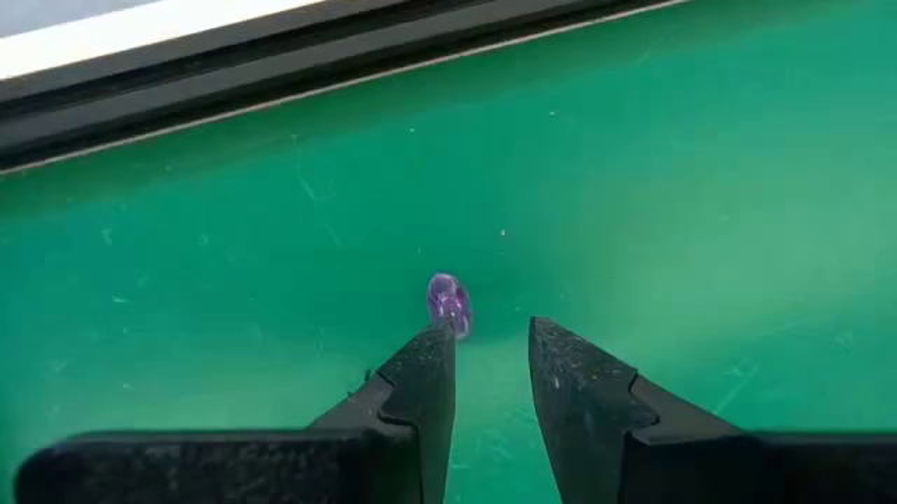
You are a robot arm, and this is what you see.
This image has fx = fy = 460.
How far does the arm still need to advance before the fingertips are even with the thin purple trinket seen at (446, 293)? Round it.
0.05 metres
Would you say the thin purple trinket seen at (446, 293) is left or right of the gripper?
left
